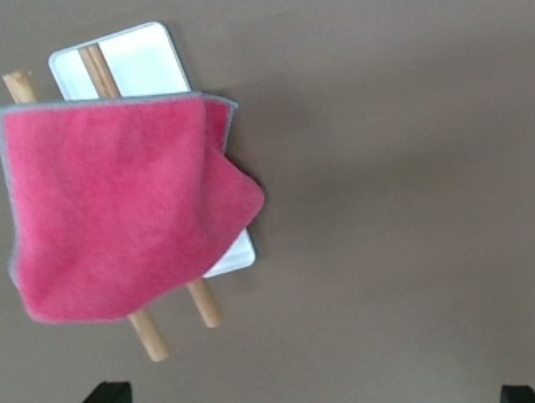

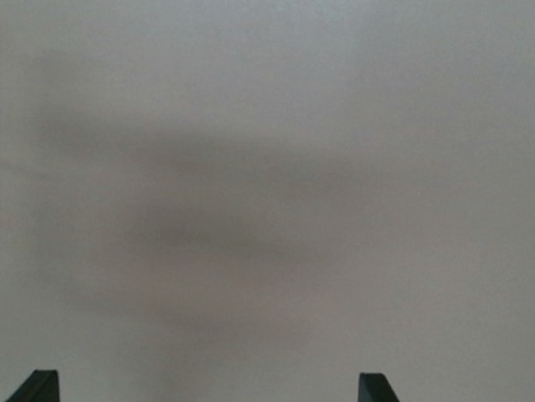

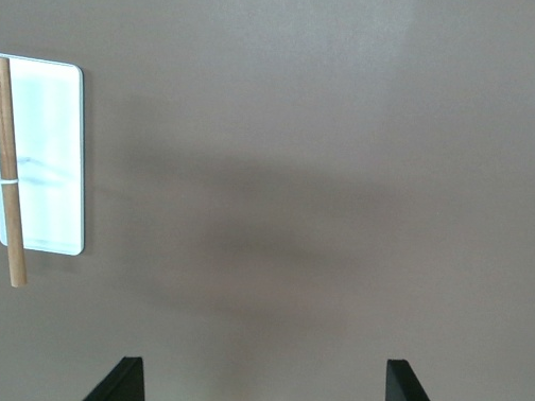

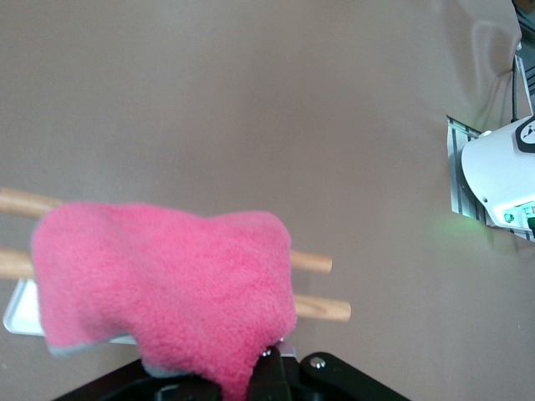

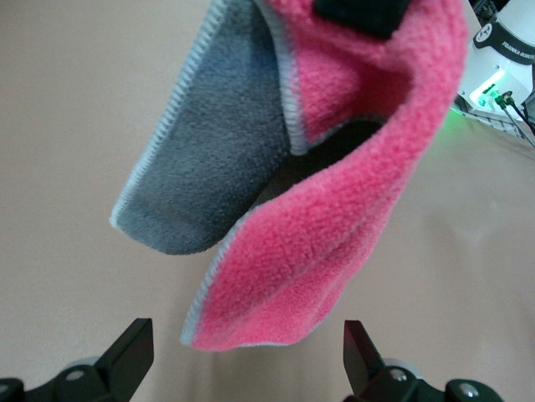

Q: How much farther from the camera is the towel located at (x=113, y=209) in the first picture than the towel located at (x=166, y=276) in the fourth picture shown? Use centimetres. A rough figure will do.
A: 32 centimeters
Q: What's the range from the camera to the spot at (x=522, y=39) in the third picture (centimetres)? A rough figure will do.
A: ~44 centimeters
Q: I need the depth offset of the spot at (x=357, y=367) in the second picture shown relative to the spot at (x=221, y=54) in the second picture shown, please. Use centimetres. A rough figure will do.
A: ~12 centimeters
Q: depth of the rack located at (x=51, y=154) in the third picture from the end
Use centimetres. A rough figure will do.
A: ~52 centimeters
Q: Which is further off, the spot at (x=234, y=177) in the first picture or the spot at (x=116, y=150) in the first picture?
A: the spot at (x=234, y=177) in the first picture
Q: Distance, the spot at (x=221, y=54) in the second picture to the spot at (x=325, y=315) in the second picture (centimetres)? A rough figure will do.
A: ~31 centimeters
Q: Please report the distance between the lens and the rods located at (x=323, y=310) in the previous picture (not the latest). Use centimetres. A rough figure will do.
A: ~22 centimeters
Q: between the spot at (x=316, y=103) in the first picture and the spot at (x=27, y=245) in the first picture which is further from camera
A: the spot at (x=316, y=103) in the first picture
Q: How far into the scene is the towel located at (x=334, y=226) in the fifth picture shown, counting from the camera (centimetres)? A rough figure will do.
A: ~9 centimeters
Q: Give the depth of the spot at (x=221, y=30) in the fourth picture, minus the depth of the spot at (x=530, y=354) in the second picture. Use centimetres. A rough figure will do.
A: -15 centimeters
